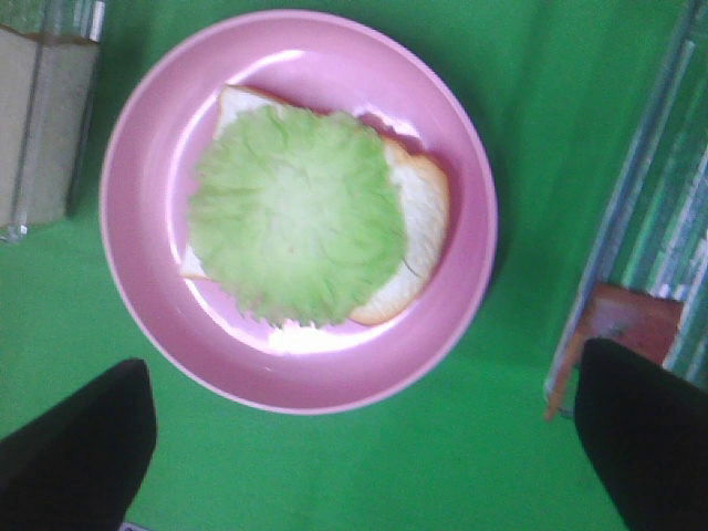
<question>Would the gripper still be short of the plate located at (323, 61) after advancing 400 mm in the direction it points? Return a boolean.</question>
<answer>False</answer>
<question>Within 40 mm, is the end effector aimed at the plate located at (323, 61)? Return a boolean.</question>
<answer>False</answer>
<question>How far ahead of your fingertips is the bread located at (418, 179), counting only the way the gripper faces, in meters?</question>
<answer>0.155 m</answer>
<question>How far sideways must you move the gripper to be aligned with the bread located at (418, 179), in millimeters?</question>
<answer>34 mm right</answer>
